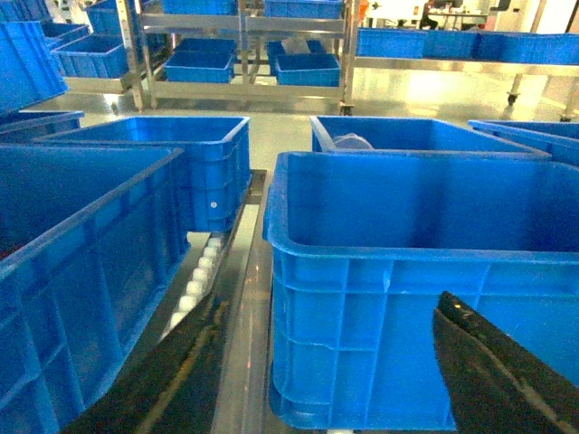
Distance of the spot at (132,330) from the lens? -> 15.5 in
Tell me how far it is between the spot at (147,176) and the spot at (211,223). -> 9.3 in
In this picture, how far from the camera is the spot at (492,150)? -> 27.8 in
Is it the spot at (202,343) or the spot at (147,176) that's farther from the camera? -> the spot at (147,176)
